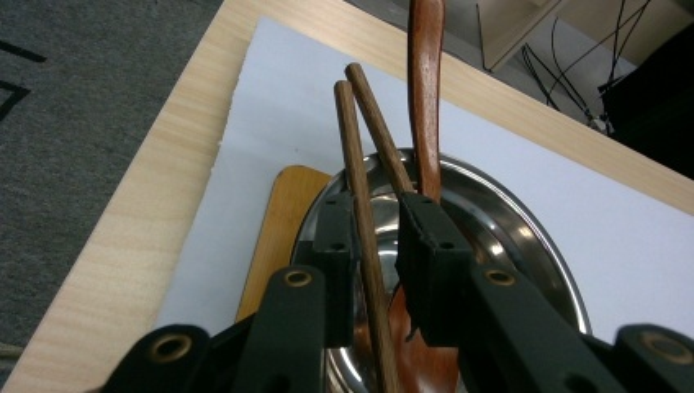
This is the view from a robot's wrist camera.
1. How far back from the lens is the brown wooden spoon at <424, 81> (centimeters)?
15.1
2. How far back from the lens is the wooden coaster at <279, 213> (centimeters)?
17.0
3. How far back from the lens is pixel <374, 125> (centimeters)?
13.5
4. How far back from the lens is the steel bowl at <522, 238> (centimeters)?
17.0
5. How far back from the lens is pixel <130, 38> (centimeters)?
94.0
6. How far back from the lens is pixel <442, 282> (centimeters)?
7.7
